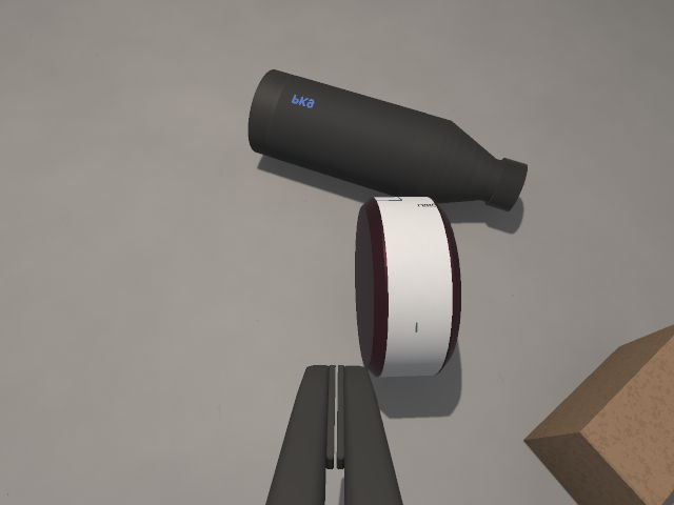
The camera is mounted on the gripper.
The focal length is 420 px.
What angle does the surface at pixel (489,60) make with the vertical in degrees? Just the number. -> 90
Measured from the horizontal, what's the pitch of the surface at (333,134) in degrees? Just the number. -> 43
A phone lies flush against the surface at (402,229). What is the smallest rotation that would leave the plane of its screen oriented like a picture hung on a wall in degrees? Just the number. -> 82
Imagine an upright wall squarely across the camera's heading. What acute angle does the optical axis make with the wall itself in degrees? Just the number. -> 27
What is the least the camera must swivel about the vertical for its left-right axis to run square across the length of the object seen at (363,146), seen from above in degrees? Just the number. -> 75
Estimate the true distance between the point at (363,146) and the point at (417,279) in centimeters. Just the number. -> 11
